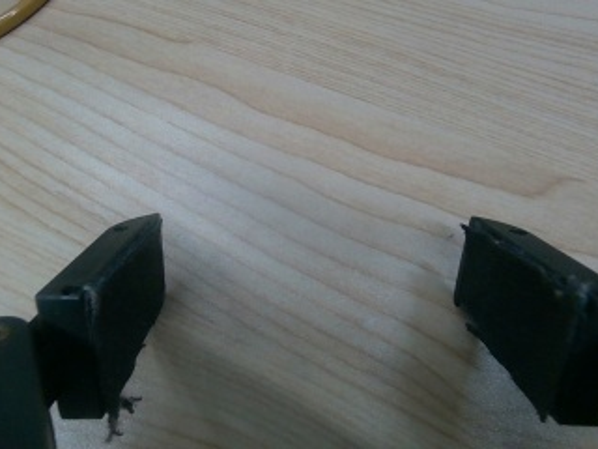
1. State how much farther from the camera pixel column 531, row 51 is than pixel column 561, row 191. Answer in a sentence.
Pixel column 531, row 51 is farther by 2.6 cm.
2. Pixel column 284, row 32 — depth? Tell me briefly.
Somewhere near 15.9 cm.
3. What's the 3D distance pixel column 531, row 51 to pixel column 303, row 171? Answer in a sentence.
My estimate is 10.2 cm.
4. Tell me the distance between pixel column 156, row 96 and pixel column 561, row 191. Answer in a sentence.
That's roughly 14.0 cm.
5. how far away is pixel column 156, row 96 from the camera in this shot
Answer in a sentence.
The camera is 14.3 cm from pixel column 156, row 96.
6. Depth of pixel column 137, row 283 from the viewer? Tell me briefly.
Approximately 7.9 cm.
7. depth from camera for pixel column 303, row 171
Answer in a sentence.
Its depth is about 13.4 cm.
